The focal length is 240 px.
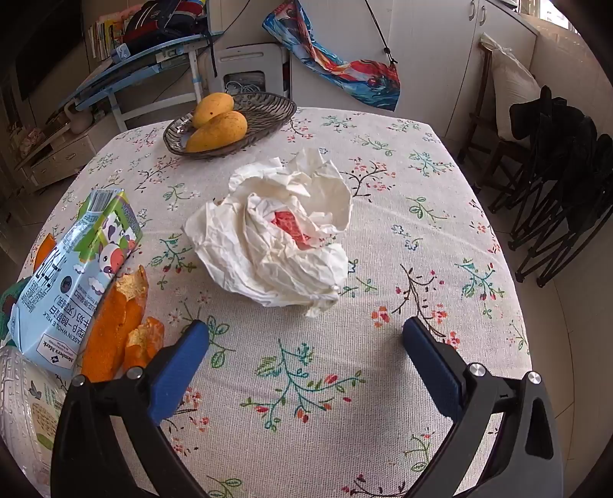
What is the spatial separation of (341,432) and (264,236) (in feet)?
0.315

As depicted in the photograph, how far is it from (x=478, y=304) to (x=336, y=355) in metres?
0.092

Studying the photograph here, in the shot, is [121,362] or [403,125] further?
[403,125]

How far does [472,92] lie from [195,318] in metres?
1.308

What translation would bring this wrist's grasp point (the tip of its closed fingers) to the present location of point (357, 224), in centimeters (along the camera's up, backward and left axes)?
(5.8, -2.0, -3.2)

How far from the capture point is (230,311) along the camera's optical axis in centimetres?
11.7

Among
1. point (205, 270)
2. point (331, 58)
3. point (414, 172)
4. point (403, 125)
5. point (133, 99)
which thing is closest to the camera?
point (205, 270)

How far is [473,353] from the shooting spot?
0.097 m

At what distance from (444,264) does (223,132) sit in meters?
0.204

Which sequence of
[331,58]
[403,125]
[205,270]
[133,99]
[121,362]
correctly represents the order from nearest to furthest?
1. [121,362]
2. [205,270]
3. [403,125]
4. [331,58]
5. [133,99]

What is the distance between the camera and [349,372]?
9.9 centimetres

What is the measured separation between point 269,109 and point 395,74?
0.831m

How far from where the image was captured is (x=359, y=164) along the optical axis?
0.186 metres

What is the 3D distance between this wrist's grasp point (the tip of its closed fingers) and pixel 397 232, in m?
0.081

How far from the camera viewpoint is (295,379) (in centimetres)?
9.8

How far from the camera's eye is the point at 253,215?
10.3 centimetres

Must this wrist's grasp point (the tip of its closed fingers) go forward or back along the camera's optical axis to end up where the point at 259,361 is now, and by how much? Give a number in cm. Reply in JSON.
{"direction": "back", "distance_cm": 2.6}

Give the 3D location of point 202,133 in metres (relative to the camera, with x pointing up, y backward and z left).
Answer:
(0.115, -0.182, 0.097)

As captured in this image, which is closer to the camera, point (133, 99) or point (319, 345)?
point (319, 345)

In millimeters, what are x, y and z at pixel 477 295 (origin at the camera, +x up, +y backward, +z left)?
(-23, -117, -105)

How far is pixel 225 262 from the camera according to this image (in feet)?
0.310

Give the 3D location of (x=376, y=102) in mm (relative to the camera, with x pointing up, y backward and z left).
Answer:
(650, -807, -292)

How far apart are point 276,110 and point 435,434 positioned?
318 millimetres

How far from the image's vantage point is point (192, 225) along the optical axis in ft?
0.321

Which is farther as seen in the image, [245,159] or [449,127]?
[449,127]

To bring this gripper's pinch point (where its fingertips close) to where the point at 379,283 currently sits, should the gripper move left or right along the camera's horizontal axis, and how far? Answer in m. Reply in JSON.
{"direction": "right", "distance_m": 0.039}

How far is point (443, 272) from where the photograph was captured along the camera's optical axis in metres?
0.127
